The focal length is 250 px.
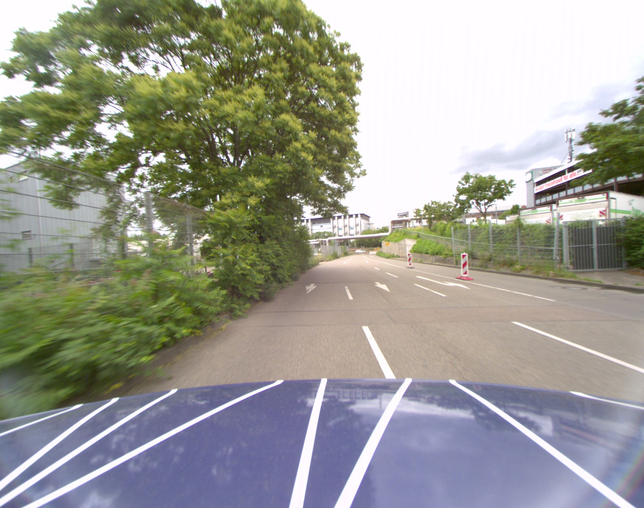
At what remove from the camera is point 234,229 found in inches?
234

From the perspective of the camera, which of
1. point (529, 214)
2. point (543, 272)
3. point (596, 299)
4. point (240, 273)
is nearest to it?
point (240, 273)

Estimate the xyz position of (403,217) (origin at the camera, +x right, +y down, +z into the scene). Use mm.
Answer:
(22795, -10276, 70046)

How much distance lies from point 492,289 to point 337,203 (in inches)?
432

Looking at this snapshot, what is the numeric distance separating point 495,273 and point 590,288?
555 cm

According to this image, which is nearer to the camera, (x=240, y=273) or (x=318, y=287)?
(x=240, y=273)

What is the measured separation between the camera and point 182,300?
4399mm

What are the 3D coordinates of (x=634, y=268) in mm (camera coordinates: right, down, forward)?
(12983, 610, 10261)

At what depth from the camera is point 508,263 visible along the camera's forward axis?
14.4 meters

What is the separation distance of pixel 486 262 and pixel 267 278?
1510 centimetres

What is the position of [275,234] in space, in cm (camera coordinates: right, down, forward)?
(-163, -67, 868)

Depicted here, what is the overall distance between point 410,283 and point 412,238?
29268 mm

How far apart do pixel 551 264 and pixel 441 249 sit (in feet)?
43.3

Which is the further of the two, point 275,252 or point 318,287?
point 318,287

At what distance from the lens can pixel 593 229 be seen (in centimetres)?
1060

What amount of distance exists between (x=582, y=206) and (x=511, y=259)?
821 cm

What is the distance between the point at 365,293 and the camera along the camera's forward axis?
353 inches

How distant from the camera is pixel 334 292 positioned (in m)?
10.3

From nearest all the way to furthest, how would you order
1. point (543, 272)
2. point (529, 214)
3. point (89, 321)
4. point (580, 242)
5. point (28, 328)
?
point (28, 328), point (89, 321), point (580, 242), point (543, 272), point (529, 214)

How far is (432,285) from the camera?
10.4m

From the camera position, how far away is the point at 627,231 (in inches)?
404

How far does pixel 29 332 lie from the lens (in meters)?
2.30

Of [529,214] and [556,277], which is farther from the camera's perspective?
[529,214]
